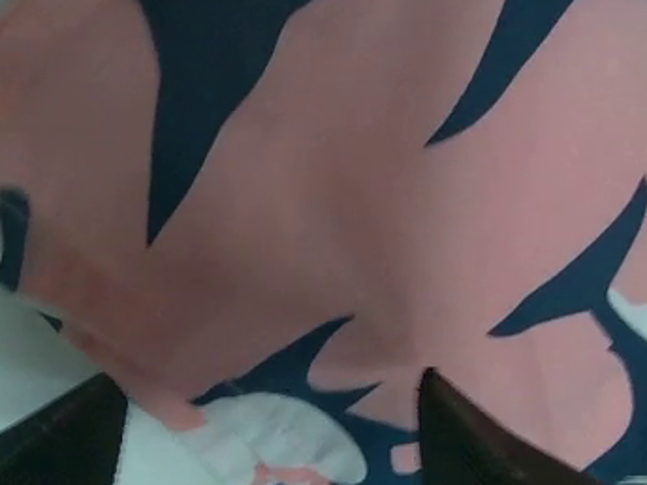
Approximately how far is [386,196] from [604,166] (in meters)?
0.047

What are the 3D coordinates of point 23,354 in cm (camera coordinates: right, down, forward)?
(-5.6, 2.1, 13.3)

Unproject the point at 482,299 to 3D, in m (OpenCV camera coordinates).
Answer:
(0.034, 0.013, 0.160)

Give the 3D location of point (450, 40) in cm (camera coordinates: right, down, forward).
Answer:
(2.1, -3.4, 12.9)

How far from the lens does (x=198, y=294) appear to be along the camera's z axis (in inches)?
5.41

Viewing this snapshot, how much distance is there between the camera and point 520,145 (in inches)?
5.66

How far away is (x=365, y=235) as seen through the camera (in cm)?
14.2

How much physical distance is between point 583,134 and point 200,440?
0.102 meters

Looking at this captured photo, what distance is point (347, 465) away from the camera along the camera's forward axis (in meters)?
0.176

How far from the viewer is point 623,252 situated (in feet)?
0.548

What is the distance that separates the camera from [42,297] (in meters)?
0.127

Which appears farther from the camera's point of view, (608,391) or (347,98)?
(608,391)

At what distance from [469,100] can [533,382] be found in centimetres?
7.9

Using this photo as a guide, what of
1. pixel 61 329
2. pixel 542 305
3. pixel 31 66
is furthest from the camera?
pixel 542 305

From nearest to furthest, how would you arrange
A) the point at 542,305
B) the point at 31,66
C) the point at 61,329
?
1. the point at 31,66
2. the point at 61,329
3. the point at 542,305

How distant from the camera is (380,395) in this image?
6.53 inches

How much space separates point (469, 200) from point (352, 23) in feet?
0.139

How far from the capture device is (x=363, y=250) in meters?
0.144

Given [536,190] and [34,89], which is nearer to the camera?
[34,89]

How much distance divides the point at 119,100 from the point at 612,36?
8.9 centimetres

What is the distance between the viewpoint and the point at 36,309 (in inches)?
5.07

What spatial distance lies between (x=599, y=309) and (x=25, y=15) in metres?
0.136
